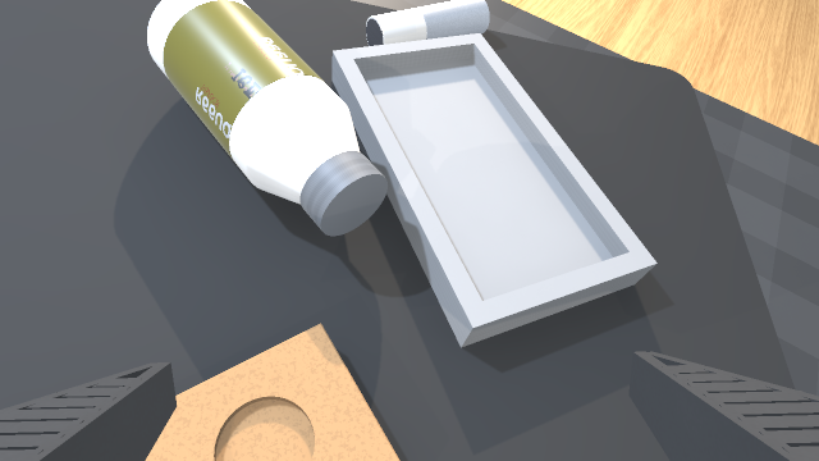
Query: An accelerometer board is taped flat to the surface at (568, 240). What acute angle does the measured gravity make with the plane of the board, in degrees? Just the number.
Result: 90
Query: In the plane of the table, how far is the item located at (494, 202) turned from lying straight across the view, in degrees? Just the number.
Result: 67
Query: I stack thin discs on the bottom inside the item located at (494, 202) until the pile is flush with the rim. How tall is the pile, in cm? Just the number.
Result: 0.9
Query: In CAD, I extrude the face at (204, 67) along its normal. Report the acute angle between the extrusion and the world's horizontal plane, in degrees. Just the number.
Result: 45
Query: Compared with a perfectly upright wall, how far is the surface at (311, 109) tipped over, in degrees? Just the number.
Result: 65
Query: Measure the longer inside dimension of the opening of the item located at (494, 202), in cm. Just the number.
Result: 13.7
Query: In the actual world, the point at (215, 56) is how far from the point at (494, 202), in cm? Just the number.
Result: 12.4
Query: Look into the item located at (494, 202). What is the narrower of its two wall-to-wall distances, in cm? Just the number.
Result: 6.7
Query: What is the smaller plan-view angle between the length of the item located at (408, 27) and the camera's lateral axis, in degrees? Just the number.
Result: 31
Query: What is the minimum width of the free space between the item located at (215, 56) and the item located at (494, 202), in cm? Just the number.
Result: 0.9
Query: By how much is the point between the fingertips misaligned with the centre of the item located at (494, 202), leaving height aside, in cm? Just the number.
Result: 12.5
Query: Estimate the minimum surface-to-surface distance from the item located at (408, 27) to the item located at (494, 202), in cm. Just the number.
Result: 0.5
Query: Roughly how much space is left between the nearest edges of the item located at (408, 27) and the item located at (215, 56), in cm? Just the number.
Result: 5.8
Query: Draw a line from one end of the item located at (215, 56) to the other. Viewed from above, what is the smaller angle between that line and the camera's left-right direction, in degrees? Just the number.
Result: 50
